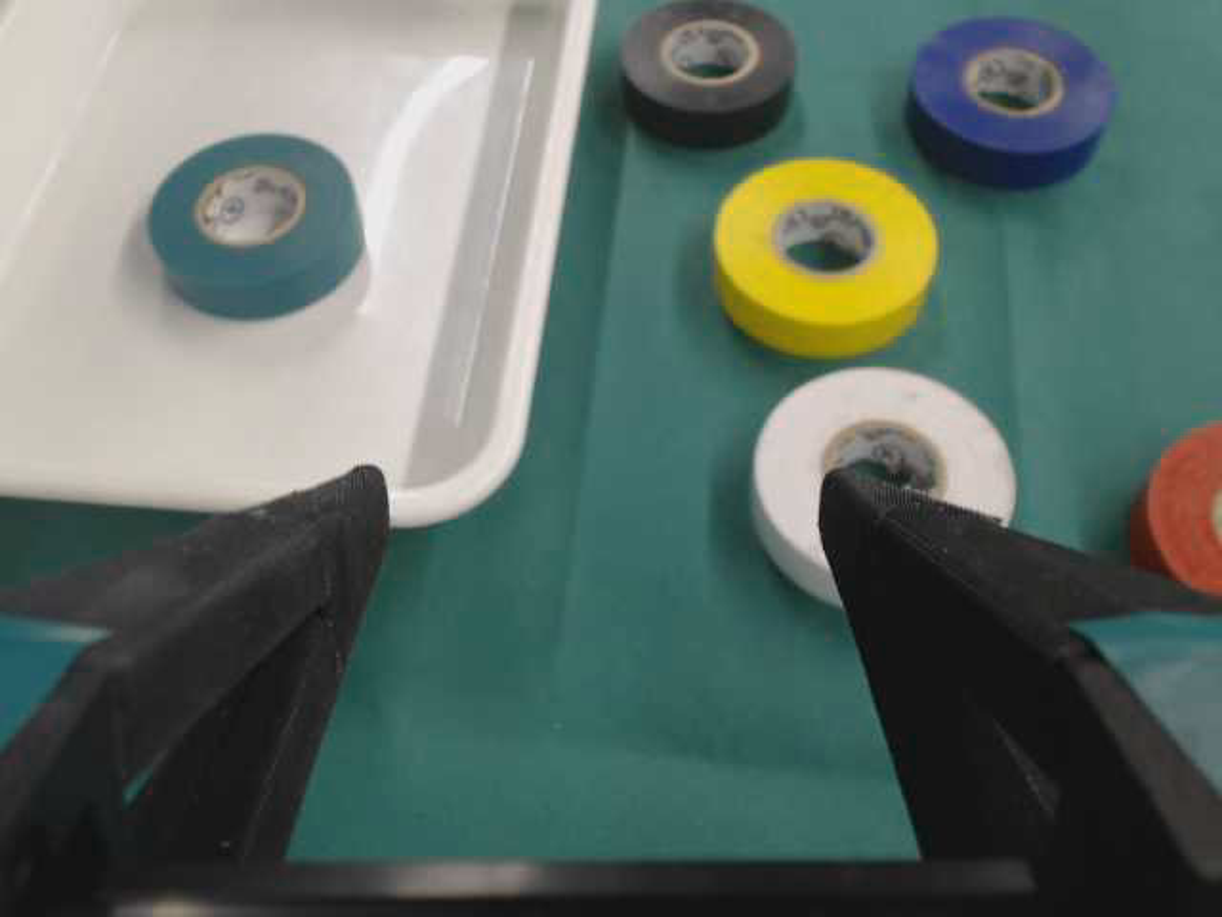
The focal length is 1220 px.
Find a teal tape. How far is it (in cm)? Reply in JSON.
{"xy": [256, 234], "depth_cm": 42.7}
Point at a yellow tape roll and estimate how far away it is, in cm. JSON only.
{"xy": [850, 306], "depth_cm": 39.9}
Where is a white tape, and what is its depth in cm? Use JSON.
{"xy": [892, 421], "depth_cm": 37.3}
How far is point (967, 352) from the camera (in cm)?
41.0
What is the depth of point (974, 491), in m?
0.358
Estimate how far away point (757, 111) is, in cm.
45.7
